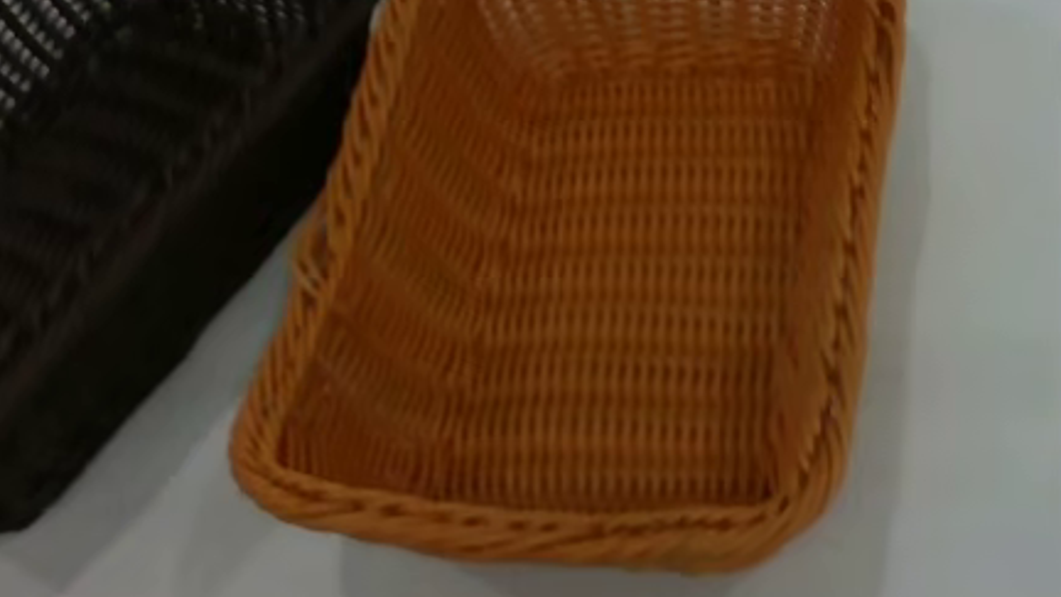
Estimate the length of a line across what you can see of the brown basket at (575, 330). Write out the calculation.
Real span ≈ 19.4 cm
Edges: (335, 167), (872, 234)
Span in the image = √((872 − 335)² + (234 − 167)²) = 541 px
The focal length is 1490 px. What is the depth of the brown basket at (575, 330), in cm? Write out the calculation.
Distance from the camera = focal length × real span / span in the image = 1490 × 19.4 / 541 = 53.4 cm
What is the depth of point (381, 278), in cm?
53.5
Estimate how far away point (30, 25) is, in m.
0.675
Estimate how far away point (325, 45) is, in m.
0.585
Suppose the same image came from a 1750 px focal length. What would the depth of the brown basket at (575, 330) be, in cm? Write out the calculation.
Distance from the camera = focal length × real span / span in the image = 1750 × 19.4 / 541 = 62.8 cm
